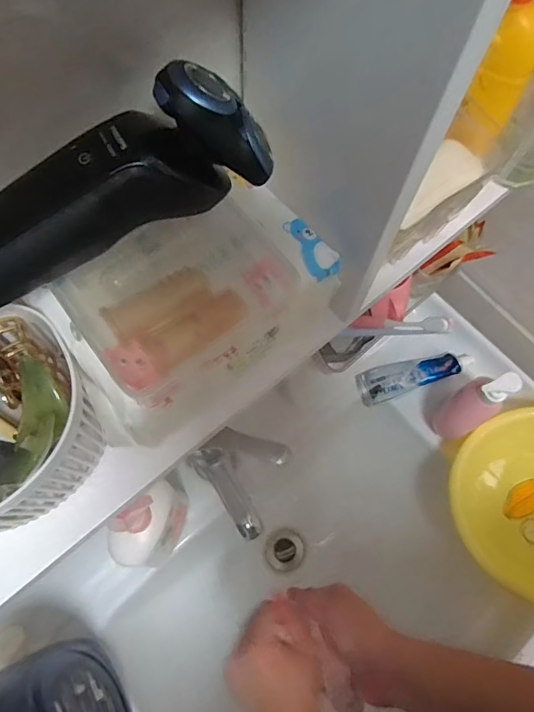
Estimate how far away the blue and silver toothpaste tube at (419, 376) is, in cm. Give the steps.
Edges: (358, 391), (471, 358)
Physical size: about 17.1 cm
Size in the image = sqrt((471 - 358)^2 + (391 - 358)^2) = 118 px
Focal length: about 480 px
Distance = focal length * physical size / size in the image = 480 * 17.1 / 118 = 69.6 cm
